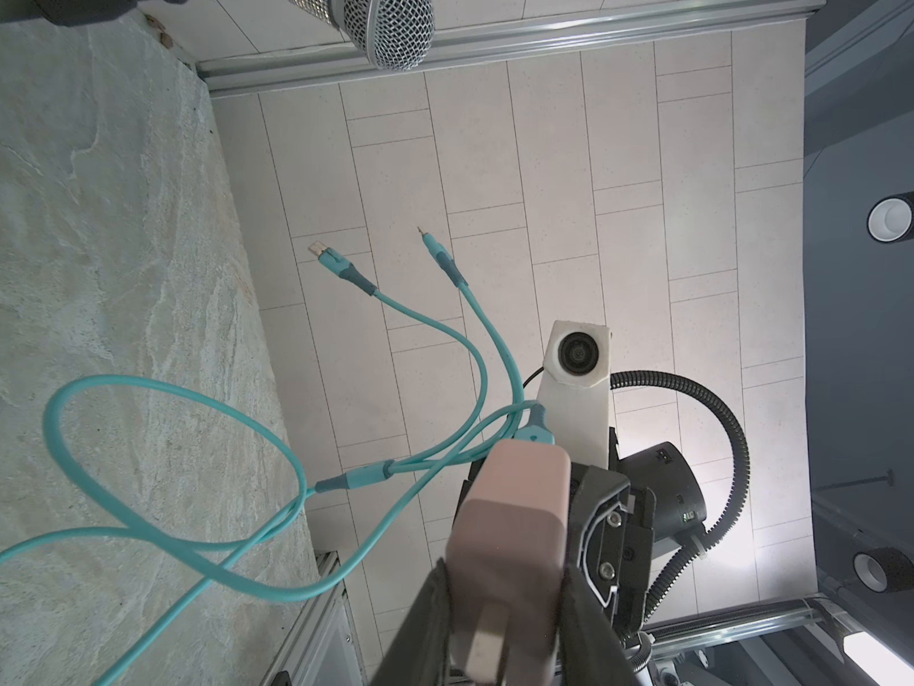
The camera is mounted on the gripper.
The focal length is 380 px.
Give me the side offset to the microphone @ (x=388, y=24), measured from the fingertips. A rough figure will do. 60 millimeters left, more or less.
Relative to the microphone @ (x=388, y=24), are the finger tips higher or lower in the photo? In the photo, the finger tips appear lower than the microphone @ (x=388, y=24).
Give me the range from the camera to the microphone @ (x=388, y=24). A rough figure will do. Approximately 200 millimeters.
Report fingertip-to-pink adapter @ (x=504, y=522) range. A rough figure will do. 21 millimeters.
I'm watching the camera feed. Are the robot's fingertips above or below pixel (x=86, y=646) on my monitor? In the photo, the robot's fingertips are above pixel (x=86, y=646).
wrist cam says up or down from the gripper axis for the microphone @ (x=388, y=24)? Nudge it up.
